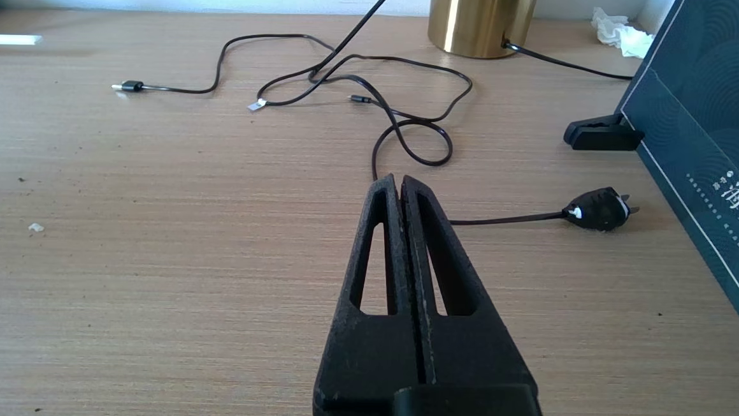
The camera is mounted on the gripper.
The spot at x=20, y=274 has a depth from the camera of 28 centimetres.
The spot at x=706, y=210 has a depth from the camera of 31 centimetres.
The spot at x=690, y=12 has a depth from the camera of 32 centimetres.
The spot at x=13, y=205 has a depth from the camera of 33 centimetres.
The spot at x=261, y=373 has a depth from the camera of 24 centimetres.
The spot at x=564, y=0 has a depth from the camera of 56 centimetres.
